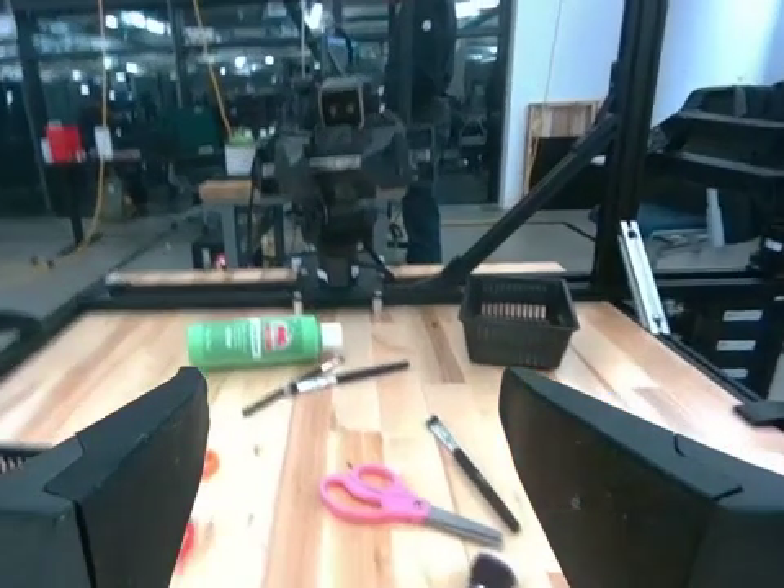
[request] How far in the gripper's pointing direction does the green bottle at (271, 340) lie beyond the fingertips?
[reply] 0.405 meters
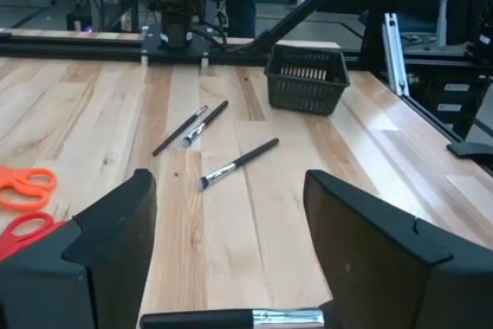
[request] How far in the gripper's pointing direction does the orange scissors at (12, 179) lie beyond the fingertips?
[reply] 0.228 meters
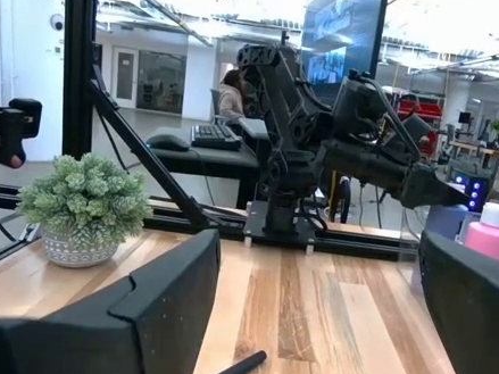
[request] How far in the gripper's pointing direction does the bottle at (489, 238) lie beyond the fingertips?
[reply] 0.267 meters
